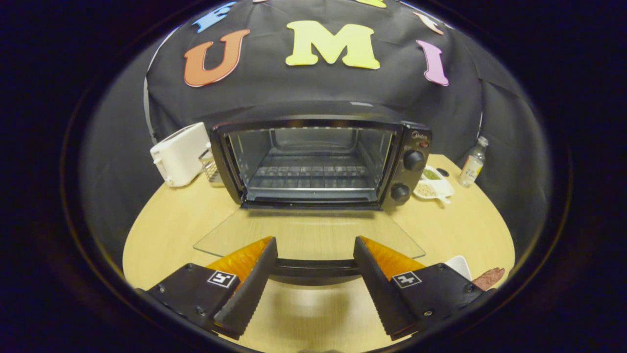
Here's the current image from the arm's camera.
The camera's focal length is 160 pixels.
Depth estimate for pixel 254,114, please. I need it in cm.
Pixel 254,114 sits about 22.8 centimetres away.

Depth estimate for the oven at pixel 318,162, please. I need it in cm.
The oven at pixel 318,162 sits about 39.7 centimetres away.

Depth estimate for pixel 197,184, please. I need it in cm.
Pixel 197,184 sits about 37.5 centimetres away.

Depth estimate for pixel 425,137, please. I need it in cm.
Pixel 425,137 sits about 18.6 centimetres away.

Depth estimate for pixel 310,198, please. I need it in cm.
Pixel 310,198 sits about 28.4 centimetres away.

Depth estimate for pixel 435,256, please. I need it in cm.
Pixel 435,256 sits about 18.8 centimetres away.

